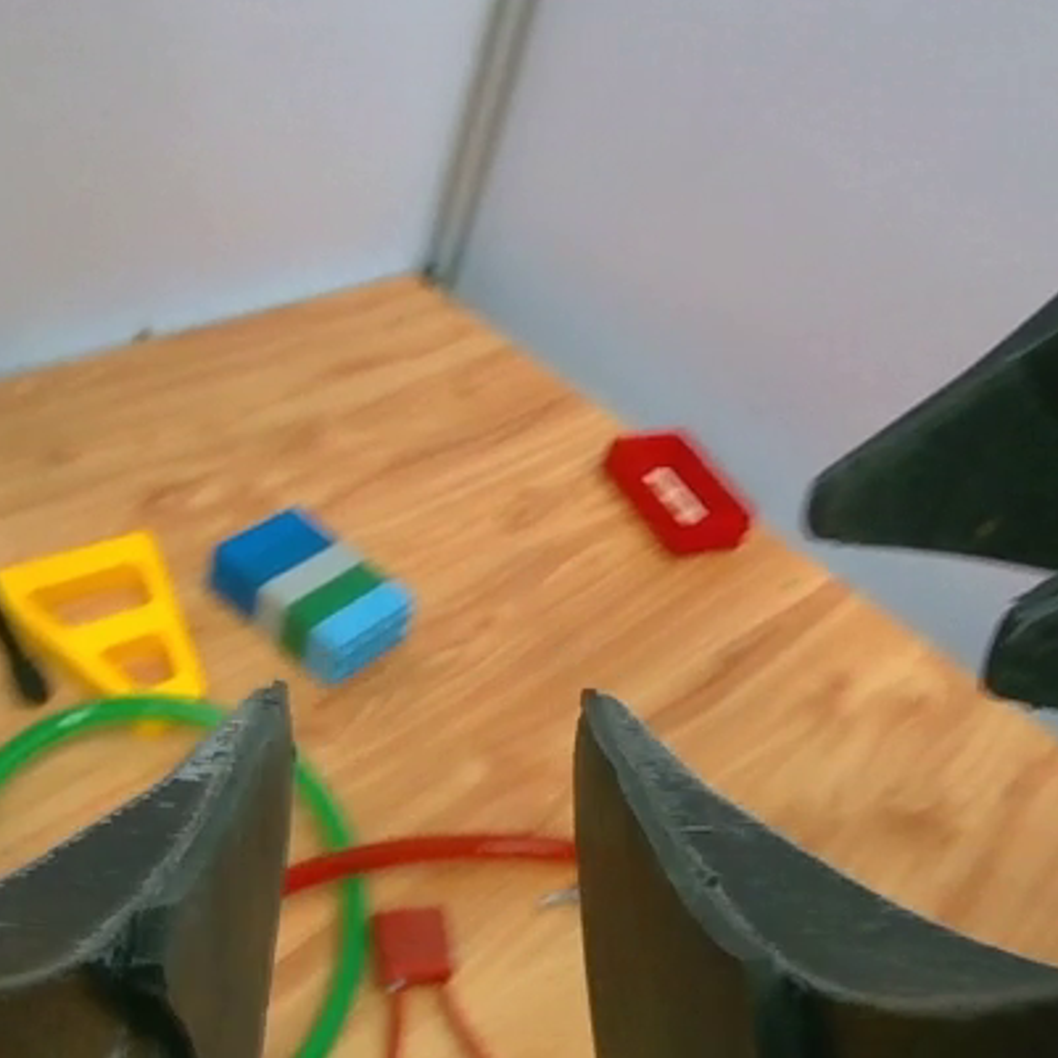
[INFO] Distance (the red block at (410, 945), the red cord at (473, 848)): 6.9 cm
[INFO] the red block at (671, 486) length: 11.0 cm
